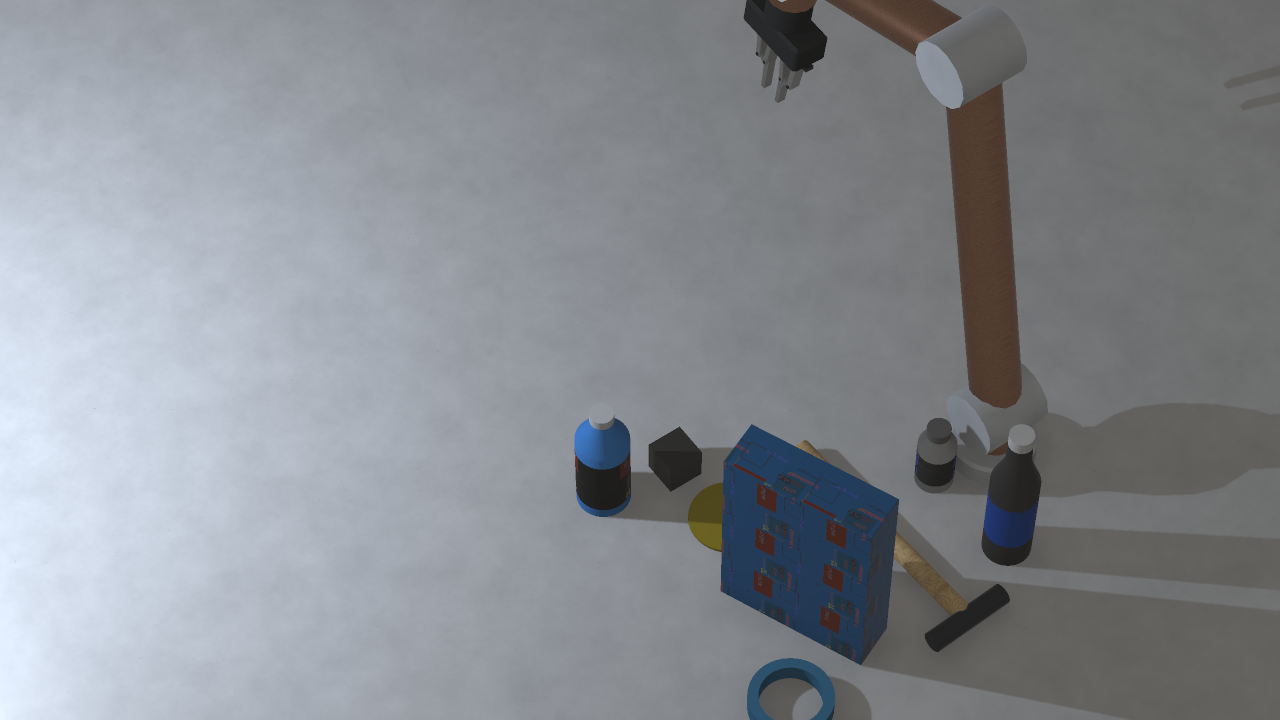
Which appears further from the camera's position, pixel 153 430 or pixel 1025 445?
pixel 153 430

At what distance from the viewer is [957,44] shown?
3768 millimetres

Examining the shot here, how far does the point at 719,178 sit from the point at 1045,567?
0.711m

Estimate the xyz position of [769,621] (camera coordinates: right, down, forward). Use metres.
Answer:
(0.153, 0.309, 4.125)

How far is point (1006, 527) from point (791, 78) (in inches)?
23.70

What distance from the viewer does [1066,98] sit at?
181.05 inches

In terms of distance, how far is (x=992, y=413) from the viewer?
414.6cm

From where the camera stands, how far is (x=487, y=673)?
4085mm

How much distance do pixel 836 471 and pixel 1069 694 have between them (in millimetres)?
412

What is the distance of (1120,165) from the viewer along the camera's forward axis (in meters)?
4.531

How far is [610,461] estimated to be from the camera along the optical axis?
412.0 cm

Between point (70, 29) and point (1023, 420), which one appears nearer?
point (1023, 420)

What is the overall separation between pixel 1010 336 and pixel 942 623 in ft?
1.135

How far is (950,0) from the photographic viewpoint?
4701 millimetres

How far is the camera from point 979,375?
4.119 m

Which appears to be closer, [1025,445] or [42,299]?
[1025,445]

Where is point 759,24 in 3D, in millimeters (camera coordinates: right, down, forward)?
(143, -402, 4184)
